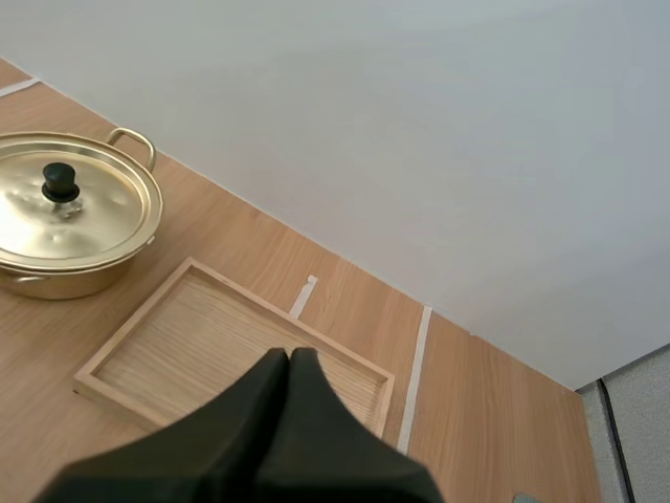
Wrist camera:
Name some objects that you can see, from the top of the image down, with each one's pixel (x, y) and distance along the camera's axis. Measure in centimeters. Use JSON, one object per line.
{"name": "gold metal pot", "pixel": [75, 212], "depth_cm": 34.9}
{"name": "wooden tray", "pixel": [200, 331], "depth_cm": 40.1}

